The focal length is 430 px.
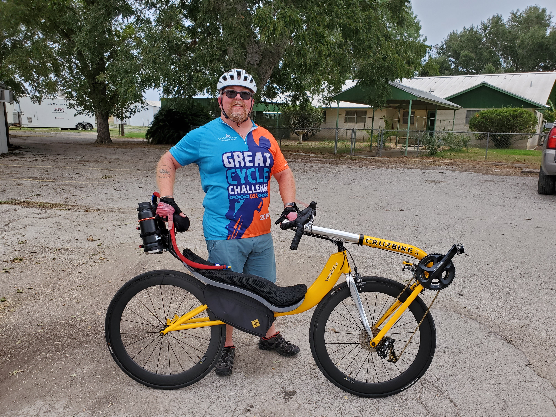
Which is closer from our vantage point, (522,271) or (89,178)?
(522,271)

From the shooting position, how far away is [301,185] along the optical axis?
10797 mm

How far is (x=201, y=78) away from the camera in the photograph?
1488 cm

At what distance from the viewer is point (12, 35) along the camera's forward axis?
20562mm

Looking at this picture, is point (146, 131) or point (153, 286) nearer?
point (153, 286)

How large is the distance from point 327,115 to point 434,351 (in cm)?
3494

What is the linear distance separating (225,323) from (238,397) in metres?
0.46

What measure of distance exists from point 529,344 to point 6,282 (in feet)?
15.9

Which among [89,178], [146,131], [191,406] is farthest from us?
[146,131]

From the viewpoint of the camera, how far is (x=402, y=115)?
34.1m

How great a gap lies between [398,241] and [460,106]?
25869mm

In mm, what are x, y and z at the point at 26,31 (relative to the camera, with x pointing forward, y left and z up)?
(20969, 12421, 8742)

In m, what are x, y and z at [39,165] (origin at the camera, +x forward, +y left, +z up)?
(14.05, 7.90, 1.41)

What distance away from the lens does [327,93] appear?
3209 cm

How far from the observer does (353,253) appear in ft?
18.1

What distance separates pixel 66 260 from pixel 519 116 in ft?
85.6

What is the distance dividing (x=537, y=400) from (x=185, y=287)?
7.54 ft

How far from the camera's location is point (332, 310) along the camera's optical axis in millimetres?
2686

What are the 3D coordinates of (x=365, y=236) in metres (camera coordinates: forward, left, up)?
(2.70, -0.56, -0.18)

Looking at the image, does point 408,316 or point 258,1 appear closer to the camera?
point 408,316

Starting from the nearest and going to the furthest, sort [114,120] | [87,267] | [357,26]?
[87,267] → [357,26] → [114,120]

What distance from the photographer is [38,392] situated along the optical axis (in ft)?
8.78

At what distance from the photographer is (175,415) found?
2.49 meters
